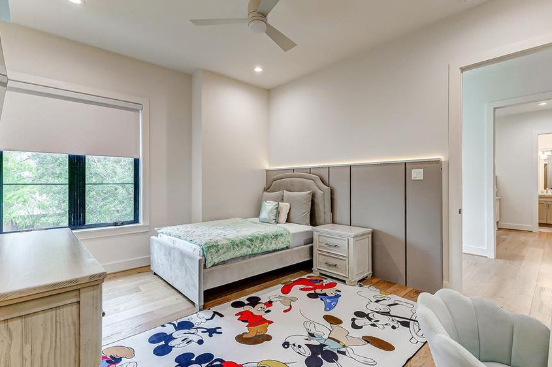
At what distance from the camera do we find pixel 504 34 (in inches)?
100

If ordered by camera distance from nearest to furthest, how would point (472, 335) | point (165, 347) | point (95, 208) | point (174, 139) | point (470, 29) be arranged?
point (472, 335) → point (165, 347) → point (470, 29) → point (95, 208) → point (174, 139)

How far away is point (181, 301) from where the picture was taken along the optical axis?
2733mm

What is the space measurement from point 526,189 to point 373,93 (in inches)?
230

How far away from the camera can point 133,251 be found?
374 cm

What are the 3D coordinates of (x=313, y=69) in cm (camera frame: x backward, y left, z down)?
(-421, -61, -185)

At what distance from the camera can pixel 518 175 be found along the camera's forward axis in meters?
6.59

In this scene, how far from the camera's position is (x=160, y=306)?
2.61 meters

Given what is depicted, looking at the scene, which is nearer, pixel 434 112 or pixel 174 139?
pixel 434 112

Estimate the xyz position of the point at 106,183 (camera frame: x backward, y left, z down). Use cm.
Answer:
(-363, 239, 0)

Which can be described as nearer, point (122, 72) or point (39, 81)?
point (39, 81)

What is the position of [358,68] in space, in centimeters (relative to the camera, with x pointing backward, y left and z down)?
(-372, -118, -163)

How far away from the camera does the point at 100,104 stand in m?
3.49

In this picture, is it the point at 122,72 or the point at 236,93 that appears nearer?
the point at 122,72

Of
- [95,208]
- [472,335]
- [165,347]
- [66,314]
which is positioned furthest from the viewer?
[95,208]

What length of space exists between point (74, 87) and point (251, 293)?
3.37 metres

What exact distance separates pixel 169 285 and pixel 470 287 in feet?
11.8

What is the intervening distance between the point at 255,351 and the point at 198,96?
145 inches

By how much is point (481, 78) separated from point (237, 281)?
5.22 m

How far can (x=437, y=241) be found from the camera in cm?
291

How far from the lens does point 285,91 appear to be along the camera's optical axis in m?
4.78

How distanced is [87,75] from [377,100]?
387 cm

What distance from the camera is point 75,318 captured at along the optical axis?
2.68 ft
